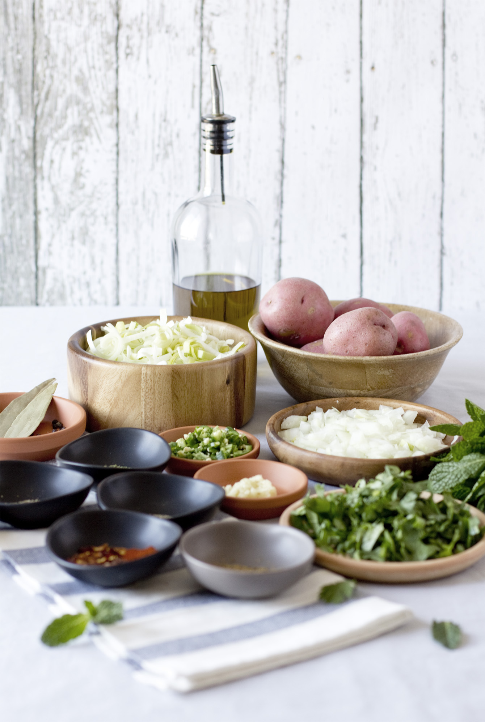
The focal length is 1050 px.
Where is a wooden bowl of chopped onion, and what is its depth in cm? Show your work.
Pixel: (363, 443)
Opposite edges: (267, 438), (452, 437)
Span in pixels = √((452 - 267)² + (438 - 437)²) = 185 px
Physical span ≈ 13.9 cm
Distance from the camera = focal length × physical span / span in pixels = 1050 × 13.9 / 185 = 78.9 cm
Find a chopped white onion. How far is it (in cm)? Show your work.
Pixel: (362, 433)
Opposite edges: (281, 429), (443, 438)
Span in pixels = √((443 - 281)² + (438 - 429)²) = 162 px
Physical span ≈ 12.3 cm
Distance from the camera = focal length × physical span / span in pixels = 1050 × 12.3 / 162 = 79.7 cm
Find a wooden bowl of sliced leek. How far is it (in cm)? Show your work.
Pixel: (164, 383)
Opposite edges: (68, 383), (255, 383)
Span in pixels = 255 - 68 = 187 px
Physical span ≈ 15.2 cm
Distance from the camera = focal length × physical span / span in pixels = 1050 × 15.2 / 187 = 85.3 cm
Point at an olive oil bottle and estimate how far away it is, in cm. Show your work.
Pixel: (217, 234)
Opposite edges: (213, 65), (217, 318)
Span in pixels = √((217 - 213)² + (318 - 65)²) = 253 px
Physical span ≈ 25.3 cm
Distance from the camera = focal length × physical span / span in pixels = 1050 × 25.3 / 253 = 105.0 cm
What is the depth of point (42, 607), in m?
0.653
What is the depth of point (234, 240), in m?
1.055
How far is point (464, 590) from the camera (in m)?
0.666
